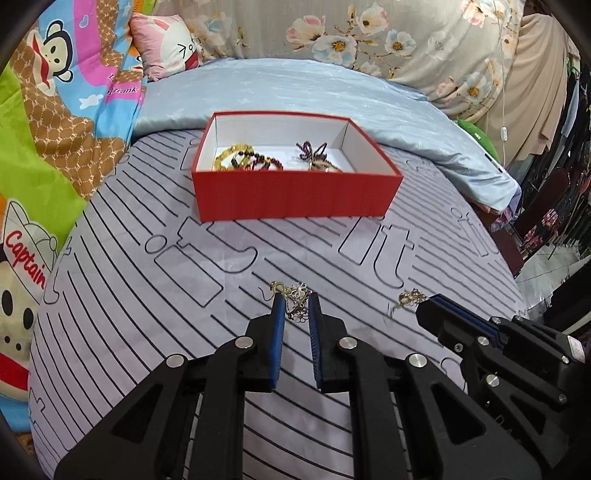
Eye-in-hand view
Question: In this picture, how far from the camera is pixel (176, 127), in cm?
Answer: Pixel (176, 127) sits about 36.0 centimetres away.

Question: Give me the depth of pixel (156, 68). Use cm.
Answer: It's roughly 54.7 centimetres from the lens.

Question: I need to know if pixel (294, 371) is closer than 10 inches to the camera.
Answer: Yes

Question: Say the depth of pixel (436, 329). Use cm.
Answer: Approximately 10.6 centimetres.

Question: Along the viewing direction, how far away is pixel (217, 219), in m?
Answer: It's 0.235 metres away.

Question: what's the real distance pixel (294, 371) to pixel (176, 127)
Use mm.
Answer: It's about 445 millimetres.

